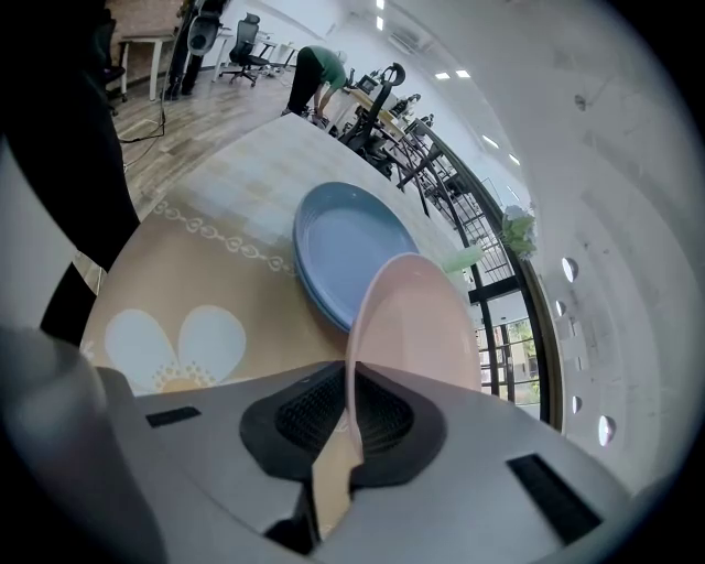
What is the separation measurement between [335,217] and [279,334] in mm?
182

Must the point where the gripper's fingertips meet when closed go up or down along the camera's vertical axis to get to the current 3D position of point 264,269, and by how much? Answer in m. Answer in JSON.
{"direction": "up", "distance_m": 0.066}

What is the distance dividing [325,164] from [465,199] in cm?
463.1

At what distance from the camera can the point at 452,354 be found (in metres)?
0.187

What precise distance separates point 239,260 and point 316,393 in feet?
0.489

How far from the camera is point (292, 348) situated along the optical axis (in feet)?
0.517

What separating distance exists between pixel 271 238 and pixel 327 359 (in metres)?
0.155

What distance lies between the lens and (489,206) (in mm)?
657

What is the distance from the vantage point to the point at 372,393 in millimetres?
83

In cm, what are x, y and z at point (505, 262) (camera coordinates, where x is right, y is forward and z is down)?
(441.0, 375.6, -53.1)

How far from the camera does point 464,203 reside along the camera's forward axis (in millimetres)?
3522

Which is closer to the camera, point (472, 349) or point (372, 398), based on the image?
point (372, 398)

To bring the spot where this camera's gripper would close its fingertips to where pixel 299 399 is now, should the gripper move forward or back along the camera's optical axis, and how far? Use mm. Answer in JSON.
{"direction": "back", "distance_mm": 42}

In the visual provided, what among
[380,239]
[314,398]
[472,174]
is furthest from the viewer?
[472,174]

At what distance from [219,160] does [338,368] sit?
0.298m

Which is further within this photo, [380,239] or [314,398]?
[380,239]

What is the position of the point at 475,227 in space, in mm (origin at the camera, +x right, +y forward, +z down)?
(3283, 3696, -1423)

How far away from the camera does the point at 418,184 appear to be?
1308 millimetres

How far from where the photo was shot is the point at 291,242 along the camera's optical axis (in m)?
0.199

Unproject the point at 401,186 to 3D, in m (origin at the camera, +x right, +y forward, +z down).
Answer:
(0.516, 1.536, -0.970)

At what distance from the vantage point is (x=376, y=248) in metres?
0.280

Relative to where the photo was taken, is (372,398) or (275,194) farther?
(275,194)

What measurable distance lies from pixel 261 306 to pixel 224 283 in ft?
0.142

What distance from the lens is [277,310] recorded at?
0.162 m

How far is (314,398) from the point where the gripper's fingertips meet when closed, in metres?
0.035

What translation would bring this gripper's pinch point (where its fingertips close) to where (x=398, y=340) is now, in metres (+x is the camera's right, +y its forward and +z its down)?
(0.054, 0.052, 0.007)

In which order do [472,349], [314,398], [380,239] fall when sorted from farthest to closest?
[380,239] → [472,349] → [314,398]
